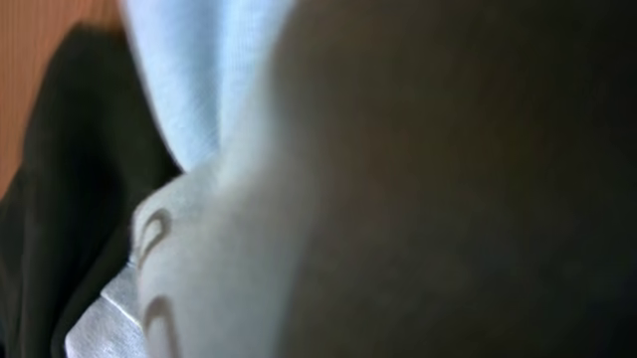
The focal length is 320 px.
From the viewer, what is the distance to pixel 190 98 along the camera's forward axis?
0.389ft

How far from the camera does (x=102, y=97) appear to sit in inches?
5.71

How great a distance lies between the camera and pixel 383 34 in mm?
82

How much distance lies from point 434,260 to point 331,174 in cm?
3.5

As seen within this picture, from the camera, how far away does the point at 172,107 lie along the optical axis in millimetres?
124

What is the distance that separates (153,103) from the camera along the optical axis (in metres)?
0.13

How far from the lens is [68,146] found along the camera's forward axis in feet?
0.52

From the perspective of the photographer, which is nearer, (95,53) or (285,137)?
(285,137)

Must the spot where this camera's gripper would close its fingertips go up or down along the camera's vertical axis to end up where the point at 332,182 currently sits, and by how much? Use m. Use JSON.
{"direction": "up", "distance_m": 0.034}

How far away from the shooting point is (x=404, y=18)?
0.260 ft

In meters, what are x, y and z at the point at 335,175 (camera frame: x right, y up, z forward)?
(0.006, 0.001, 0.091)

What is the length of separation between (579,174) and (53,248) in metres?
0.22

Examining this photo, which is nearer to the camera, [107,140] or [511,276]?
[511,276]

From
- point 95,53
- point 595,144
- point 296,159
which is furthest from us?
point 95,53

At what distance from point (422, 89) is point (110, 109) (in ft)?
0.45

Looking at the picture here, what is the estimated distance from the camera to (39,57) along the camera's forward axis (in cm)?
15.5

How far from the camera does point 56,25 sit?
14.0 cm

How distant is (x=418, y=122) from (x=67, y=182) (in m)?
0.17

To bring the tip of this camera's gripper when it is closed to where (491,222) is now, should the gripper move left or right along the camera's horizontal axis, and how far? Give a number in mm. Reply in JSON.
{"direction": "right", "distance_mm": 43}

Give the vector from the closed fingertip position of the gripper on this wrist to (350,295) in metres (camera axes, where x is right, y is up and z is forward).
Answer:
(0.009, 0.004, -0.011)

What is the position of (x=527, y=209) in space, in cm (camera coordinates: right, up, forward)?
(5.1, -0.8, 7.7)

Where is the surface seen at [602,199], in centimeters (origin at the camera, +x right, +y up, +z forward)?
(6.5, -0.5, 7.3)

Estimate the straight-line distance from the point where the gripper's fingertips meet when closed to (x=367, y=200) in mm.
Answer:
33

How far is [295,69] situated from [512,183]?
0.07 metres

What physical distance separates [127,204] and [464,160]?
0.15 metres

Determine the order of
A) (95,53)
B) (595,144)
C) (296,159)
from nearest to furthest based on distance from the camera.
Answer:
(595,144), (296,159), (95,53)

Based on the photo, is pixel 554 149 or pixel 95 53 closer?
pixel 554 149
